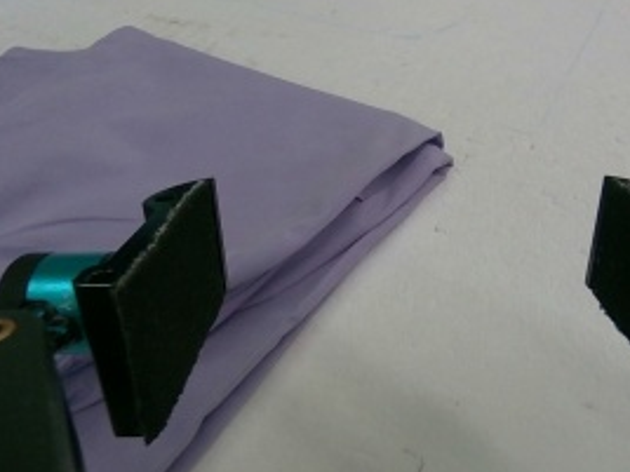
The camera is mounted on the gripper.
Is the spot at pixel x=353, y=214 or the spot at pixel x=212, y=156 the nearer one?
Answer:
the spot at pixel x=353, y=214
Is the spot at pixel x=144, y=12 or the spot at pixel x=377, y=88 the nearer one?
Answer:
the spot at pixel x=377, y=88
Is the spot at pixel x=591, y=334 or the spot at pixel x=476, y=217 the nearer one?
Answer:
the spot at pixel x=591, y=334
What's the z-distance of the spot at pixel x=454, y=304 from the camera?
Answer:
171 millimetres
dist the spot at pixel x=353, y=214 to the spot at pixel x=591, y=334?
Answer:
91 millimetres
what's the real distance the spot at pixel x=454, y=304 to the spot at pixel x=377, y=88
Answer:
133 millimetres
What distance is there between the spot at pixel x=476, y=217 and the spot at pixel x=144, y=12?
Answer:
269 millimetres
